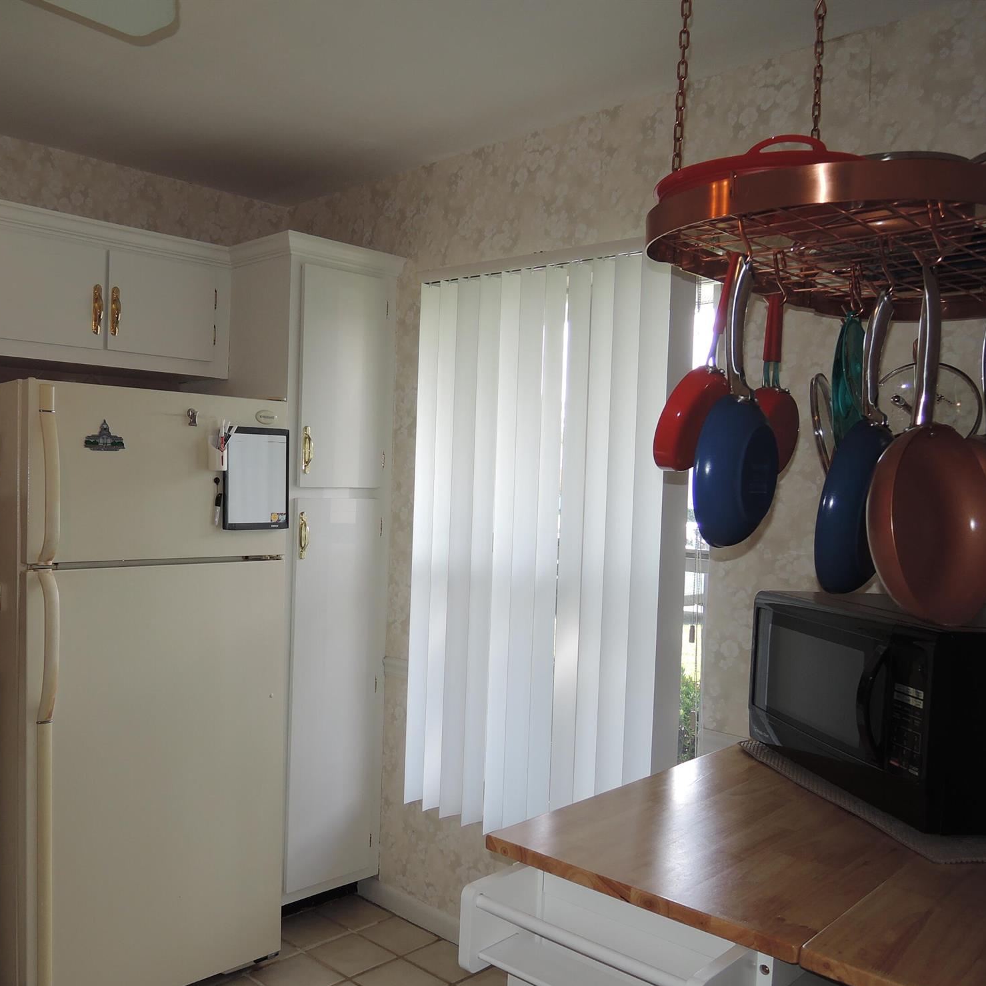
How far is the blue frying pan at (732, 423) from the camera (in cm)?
118.0
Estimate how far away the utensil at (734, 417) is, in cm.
118.0
